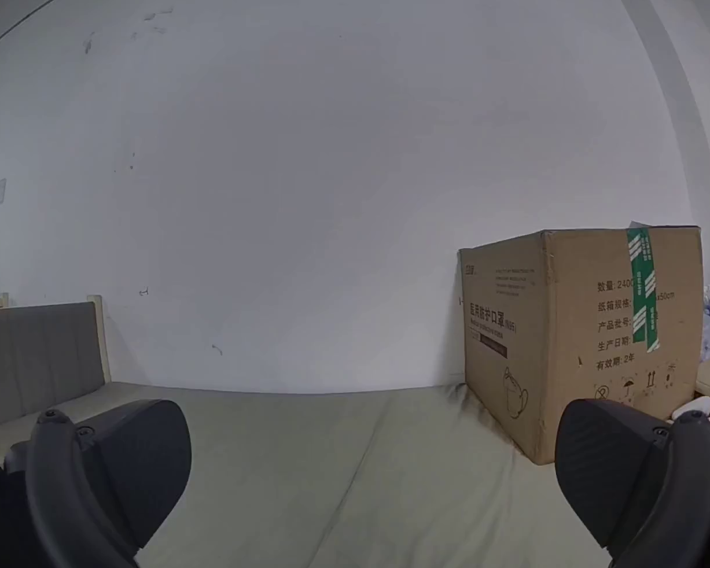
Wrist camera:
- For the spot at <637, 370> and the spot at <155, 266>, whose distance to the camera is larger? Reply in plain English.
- From the camera's viewpoint, the farther of the spot at <637, 370> and the spot at <155, 266> is the spot at <155, 266>.
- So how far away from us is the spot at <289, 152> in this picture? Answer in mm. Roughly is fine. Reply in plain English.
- The spot at <289, 152> has a depth from the camera of 1162 mm.
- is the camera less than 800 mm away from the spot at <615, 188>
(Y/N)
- N
